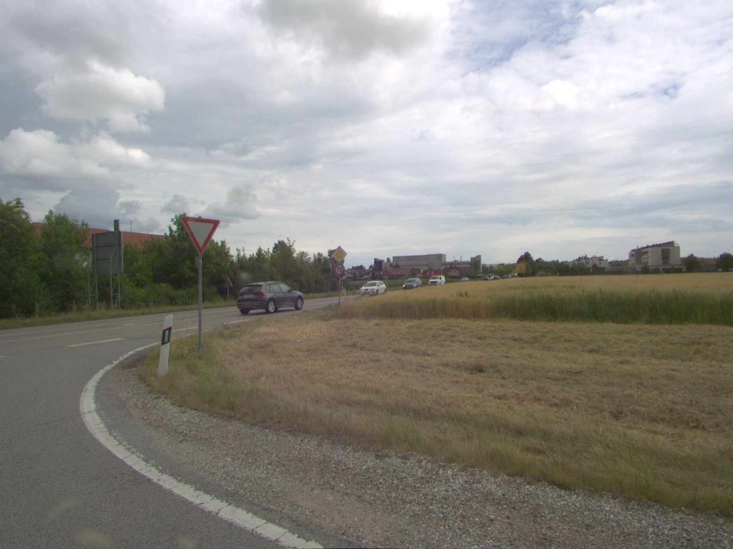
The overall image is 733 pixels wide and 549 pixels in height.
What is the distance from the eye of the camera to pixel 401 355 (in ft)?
30.5

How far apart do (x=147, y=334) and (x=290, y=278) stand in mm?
44289

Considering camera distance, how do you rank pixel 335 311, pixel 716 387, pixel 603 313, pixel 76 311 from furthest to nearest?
pixel 76 311
pixel 335 311
pixel 603 313
pixel 716 387

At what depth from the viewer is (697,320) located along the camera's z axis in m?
14.3

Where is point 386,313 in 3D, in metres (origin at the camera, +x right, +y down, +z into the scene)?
(0.78, 1.46, 17.45)

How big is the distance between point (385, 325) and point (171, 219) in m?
34.1

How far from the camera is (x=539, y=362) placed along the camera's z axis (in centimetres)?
869

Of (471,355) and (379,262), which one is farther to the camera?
(379,262)

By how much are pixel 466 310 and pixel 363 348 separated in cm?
753

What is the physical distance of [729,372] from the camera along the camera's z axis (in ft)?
25.1

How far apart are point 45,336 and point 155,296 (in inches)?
940

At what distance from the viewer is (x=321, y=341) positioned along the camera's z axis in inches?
439

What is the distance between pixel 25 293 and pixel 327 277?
41.8 meters

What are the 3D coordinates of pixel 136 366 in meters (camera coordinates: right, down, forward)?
(-4.27, 1.65, 8.17)

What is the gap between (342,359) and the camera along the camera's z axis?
8.91 meters

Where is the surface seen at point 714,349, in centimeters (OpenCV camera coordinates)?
(733, 153, 974)

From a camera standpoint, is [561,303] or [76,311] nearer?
[561,303]

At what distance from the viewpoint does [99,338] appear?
12.4m

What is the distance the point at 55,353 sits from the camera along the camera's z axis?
31.5 feet

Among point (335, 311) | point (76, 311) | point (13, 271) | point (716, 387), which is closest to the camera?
point (716, 387)

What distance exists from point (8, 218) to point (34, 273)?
372 cm

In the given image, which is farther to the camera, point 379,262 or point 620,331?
point 379,262

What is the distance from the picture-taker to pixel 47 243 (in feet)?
108
